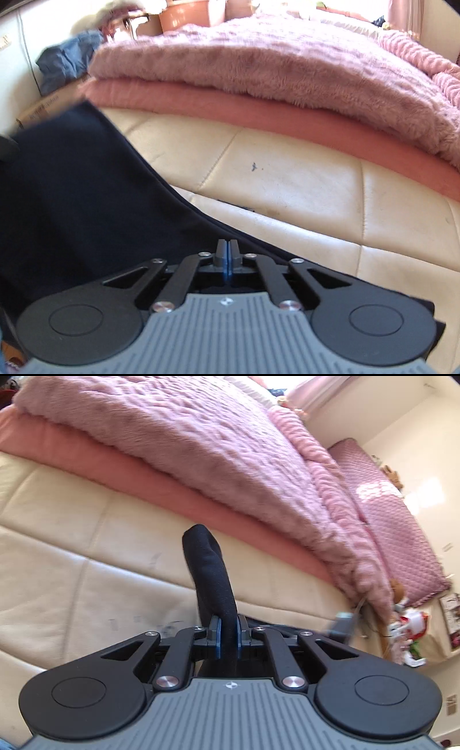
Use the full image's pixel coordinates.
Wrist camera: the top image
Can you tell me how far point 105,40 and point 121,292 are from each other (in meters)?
1.77

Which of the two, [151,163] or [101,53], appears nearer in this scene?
[151,163]

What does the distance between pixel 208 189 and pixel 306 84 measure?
218 mm

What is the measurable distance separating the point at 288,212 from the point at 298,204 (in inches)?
0.63

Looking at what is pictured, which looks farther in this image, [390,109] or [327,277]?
[390,109]

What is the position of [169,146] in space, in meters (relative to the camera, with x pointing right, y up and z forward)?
(-0.081, 0.068, 0.290)

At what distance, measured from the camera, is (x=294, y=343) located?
4.2 cm

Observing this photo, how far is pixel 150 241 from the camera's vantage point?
16.2 centimetres

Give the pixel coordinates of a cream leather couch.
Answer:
(287, 184)

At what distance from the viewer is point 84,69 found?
916 mm

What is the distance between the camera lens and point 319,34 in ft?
2.49

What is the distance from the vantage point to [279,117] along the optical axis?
30.5 cm

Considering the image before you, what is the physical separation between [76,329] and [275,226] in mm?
177

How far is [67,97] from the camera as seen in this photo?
91.8cm

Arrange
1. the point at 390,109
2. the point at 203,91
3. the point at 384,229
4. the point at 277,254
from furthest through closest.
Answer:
the point at 203,91 → the point at 390,109 → the point at 384,229 → the point at 277,254

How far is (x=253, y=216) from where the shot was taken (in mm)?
203

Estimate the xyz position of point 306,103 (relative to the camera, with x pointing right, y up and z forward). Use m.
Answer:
(0.123, 0.140, 0.294)

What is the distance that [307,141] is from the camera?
0.28m
